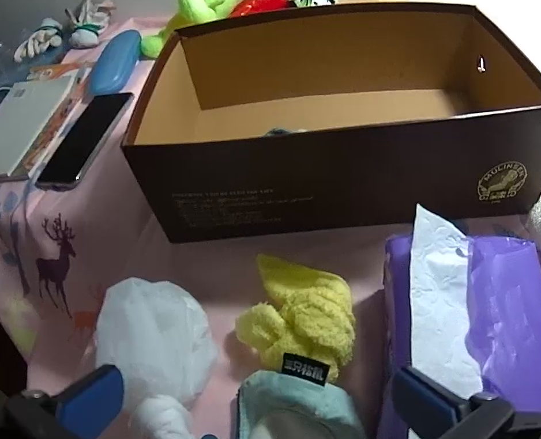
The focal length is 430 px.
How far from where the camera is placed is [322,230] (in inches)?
13.72

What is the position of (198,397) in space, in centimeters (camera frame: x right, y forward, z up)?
(-4.5, 24.5, -10.8)

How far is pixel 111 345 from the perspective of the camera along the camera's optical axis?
242 mm

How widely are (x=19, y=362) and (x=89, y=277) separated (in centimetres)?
74.8

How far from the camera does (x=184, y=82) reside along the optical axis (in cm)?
44.2

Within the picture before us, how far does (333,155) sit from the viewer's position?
275 millimetres

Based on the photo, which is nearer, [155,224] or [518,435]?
[518,435]

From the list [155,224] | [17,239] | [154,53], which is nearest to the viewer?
[155,224]

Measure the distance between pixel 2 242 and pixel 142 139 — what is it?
32.0 cm

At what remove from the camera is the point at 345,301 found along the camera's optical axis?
0.26 meters

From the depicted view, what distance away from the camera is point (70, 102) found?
1.974ft

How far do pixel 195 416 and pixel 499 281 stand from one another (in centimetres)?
20.8

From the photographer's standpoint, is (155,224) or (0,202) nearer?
(155,224)

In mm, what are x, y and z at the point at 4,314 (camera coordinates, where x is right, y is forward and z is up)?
(-363, 494, -120)

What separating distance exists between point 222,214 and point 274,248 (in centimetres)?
5.0

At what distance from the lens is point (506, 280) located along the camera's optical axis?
8.52 inches

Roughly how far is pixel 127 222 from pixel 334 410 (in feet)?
0.97

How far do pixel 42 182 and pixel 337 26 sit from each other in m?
0.40

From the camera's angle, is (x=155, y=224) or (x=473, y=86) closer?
(x=155, y=224)

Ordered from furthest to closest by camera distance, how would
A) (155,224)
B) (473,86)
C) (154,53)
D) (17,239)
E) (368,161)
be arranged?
(154,53) > (17,239) > (473,86) > (155,224) > (368,161)

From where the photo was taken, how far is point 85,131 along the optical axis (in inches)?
20.96

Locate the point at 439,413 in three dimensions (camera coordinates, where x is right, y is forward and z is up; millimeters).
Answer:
(45, 99, -50)

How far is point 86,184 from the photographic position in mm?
472
